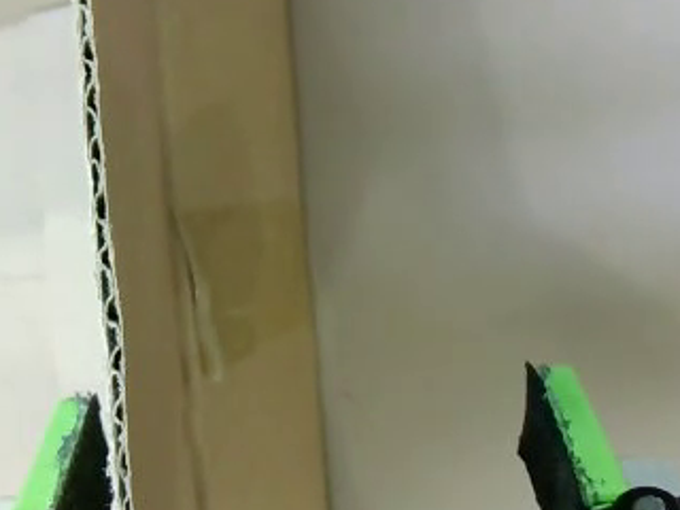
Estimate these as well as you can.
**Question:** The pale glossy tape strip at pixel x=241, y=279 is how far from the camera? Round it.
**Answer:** The range from the camera to the pale glossy tape strip at pixel x=241, y=279 is 24 cm.

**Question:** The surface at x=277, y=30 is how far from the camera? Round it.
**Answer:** The range from the camera to the surface at x=277, y=30 is 28 cm.

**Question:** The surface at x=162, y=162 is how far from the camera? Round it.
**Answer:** The range from the camera to the surface at x=162, y=162 is 18 cm.

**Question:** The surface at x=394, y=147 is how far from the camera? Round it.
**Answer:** The range from the camera to the surface at x=394, y=147 is 29 cm.

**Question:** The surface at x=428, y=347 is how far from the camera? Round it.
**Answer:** The range from the camera to the surface at x=428, y=347 is 29 cm.

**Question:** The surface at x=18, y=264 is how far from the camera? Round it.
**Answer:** The range from the camera to the surface at x=18, y=264 is 35 cm.

